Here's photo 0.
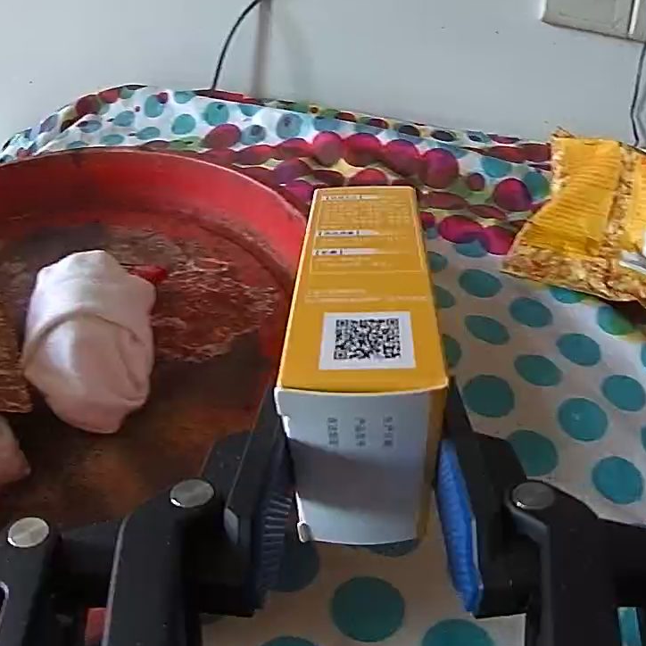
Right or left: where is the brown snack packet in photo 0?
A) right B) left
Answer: A
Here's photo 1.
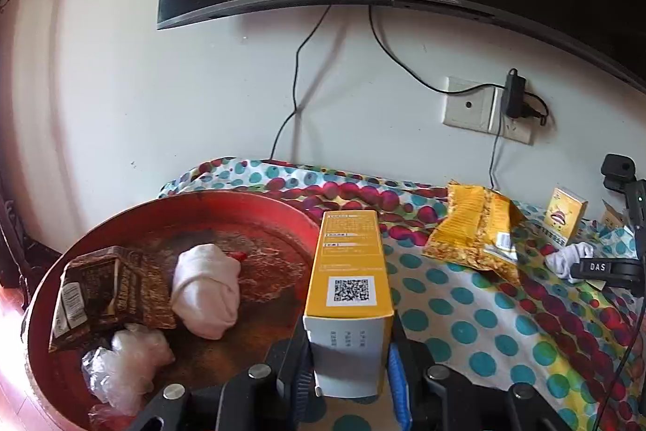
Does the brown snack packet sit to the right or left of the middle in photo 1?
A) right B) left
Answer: A
